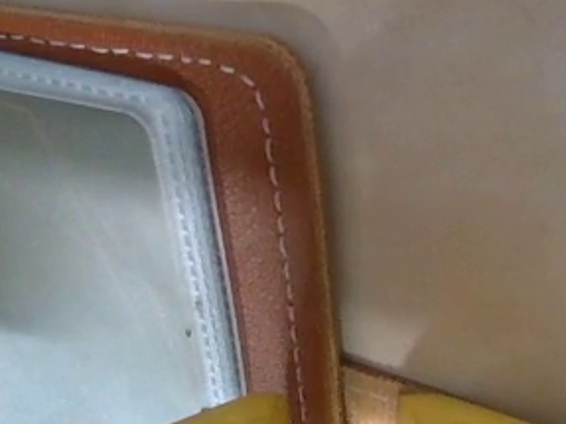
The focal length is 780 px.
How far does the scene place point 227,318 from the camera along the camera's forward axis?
0.092m

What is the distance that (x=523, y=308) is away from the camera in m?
0.078

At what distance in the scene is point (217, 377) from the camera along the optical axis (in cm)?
10.0

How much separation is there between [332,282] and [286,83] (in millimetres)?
25

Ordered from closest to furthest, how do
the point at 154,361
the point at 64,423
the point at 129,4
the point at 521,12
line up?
the point at 521,12 < the point at 129,4 < the point at 154,361 < the point at 64,423

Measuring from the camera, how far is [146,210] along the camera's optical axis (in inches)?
3.42

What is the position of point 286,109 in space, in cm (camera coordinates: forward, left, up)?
(7.6, 0.0, 1.0)

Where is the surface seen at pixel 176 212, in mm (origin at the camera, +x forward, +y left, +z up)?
(84, 11, 0)

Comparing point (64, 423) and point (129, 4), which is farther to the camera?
point (64, 423)

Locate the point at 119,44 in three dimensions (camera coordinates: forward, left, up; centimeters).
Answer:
(8.1, 1.7, 1.8)

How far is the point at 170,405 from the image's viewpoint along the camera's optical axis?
10.9 cm

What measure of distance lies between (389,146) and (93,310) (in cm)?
4.8

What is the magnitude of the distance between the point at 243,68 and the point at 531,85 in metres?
0.028

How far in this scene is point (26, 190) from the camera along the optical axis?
0.097 metres

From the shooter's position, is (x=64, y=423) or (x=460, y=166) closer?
(x=460, y=166)

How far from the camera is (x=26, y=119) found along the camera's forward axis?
0.296 ft

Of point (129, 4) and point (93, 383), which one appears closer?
point (129, 4)

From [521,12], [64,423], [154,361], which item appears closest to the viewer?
[521,12]

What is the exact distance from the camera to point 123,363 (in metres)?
0.107

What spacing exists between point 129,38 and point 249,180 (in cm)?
1.9

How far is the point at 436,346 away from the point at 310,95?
32 mm

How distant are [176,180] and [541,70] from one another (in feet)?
0.127

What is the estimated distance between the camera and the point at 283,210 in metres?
0.080
